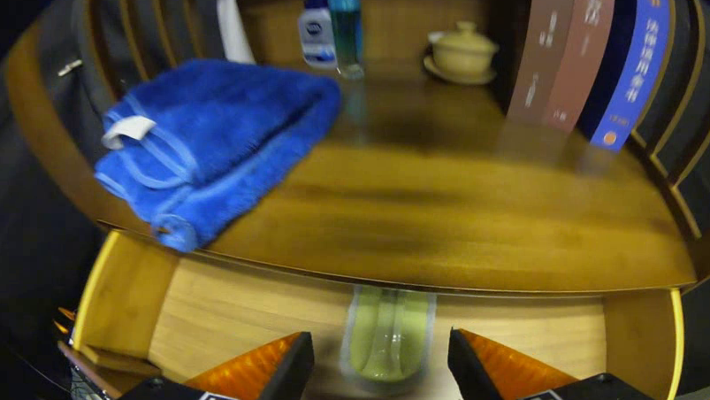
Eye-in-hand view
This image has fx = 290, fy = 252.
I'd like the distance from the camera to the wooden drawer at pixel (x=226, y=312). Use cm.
23.6 cm
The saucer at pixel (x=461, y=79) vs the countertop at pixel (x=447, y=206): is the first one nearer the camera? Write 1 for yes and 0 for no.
0
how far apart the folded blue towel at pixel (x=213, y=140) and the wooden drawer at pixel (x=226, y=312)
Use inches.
7.1 in
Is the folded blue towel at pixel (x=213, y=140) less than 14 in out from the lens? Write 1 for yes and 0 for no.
1
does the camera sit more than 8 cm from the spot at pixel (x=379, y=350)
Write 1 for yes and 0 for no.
1
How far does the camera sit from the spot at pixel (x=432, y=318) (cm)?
21.7 cm
